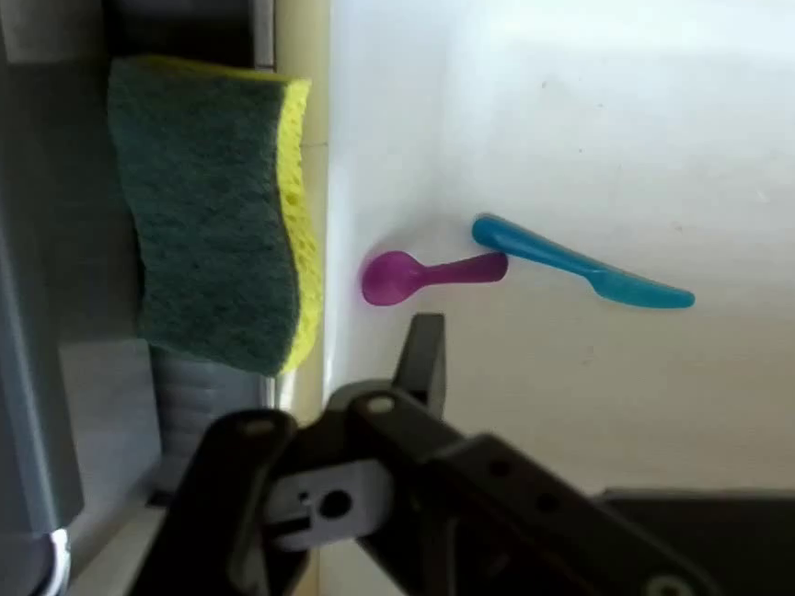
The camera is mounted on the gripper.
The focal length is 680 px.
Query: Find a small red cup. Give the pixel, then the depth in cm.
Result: I can't tell, because I don't see any small red cup.
Query: Does the photo show a green-and-yellow sponge? Return a boolean.
Result: true
